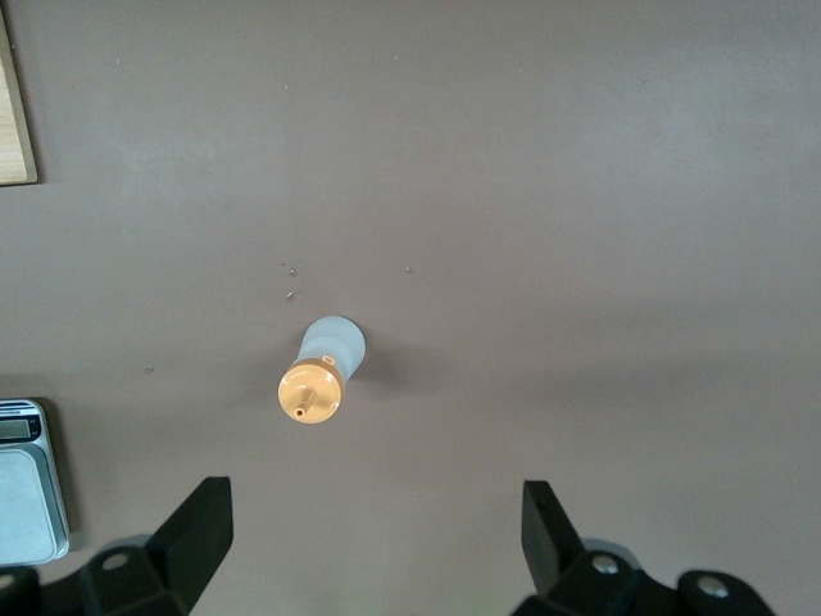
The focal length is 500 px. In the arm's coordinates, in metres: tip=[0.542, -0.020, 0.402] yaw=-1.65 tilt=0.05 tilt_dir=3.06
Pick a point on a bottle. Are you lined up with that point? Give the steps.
Bottle: pixel (321, 375)
Spot straight below the gripper: (400, 305)
Gap right in the picture ≈ -0.060 m
Gap up in the picture ≈ -0.028 m
Picture right, in the arm's axes = (cos(yaw), sin(yaw)) = (cos(-1.65), sin(-1.65)) = (-0.079, -0.997)
Picture up, in the arm's axes = (-sin(yaw), cos(yaw)) = (0.997, -0.079)
Move = gap right · picture right + gap up · picture up = -0.060 · (-0.079, -0.997) + (-0.028) · (0.997, -0.079) = (-0.023, 0.062) m
New position = tip + move = (0.542, -0.020) + (-0.023, 0.062) = (0.519, 0.042) m
Length of the move = √((-0.023)² + 0.062²) = 0.066 m
Lined up (within 0.02 m)? 0.066 ≥ 0.02, so no
